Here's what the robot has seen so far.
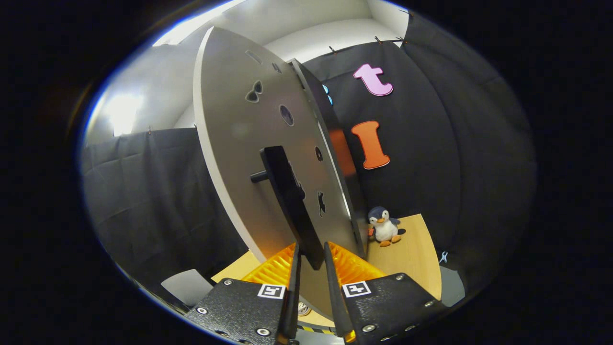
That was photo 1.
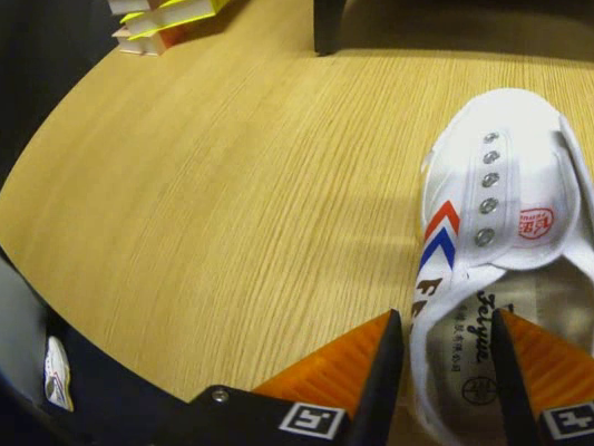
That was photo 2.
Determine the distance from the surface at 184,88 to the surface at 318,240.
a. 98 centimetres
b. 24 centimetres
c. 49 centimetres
b
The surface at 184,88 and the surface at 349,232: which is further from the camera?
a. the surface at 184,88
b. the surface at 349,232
a
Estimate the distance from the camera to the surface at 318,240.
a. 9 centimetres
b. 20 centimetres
b
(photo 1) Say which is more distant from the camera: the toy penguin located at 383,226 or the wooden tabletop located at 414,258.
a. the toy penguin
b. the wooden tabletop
a
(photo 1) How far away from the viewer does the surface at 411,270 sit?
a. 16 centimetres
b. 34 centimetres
b
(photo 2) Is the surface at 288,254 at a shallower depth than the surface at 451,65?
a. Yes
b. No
a
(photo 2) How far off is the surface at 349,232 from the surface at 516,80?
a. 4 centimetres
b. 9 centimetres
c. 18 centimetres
c
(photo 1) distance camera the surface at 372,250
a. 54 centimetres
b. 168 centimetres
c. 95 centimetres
a
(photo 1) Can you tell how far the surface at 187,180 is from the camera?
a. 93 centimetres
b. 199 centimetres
a
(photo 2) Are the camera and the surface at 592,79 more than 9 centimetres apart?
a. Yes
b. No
a
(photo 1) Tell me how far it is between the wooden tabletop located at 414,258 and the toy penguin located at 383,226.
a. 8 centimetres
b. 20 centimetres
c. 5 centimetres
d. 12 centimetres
b
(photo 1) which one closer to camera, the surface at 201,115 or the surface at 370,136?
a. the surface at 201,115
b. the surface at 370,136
a
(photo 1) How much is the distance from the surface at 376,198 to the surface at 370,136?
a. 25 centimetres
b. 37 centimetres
b
